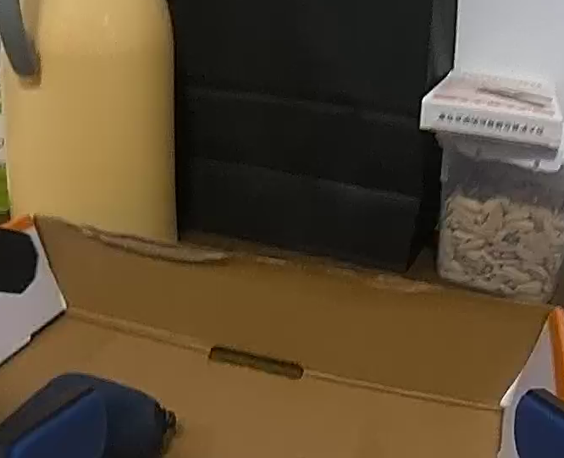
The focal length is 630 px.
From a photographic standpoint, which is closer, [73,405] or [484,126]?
[73,405]

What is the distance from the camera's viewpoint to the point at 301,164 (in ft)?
1.682

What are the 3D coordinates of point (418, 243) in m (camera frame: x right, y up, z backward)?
(0.111, -0.012, -0.505)

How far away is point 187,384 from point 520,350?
0.604 feet

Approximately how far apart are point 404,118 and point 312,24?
105mm

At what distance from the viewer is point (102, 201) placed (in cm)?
44.8

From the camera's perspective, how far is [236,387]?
34.5cm

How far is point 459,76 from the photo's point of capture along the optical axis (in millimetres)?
500

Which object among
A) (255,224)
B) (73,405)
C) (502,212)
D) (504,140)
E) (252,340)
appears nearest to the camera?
(73,405)

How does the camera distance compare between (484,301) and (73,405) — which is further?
(484,301)

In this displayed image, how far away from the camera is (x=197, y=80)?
1.775ft

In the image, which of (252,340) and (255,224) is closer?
(252,340)

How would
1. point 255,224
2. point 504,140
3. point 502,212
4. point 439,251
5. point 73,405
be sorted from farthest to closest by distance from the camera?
point 255,224, point 439,251, point 502,212, point 504,140, point 73,405

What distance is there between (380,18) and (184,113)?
197 millimetres

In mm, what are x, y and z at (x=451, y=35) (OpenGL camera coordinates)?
(141, 164, -500)

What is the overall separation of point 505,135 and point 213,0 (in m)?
0.270

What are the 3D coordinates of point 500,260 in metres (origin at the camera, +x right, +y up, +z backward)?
(0.164, -0.023, -0.452)

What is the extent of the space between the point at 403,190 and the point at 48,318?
0.276 metres

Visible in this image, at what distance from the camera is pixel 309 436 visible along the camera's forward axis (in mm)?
309

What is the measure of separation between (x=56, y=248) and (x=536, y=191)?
333 millimetres

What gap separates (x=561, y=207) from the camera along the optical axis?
421 mm

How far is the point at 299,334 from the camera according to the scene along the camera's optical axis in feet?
1.160

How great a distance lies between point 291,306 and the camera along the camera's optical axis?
0.349 meters
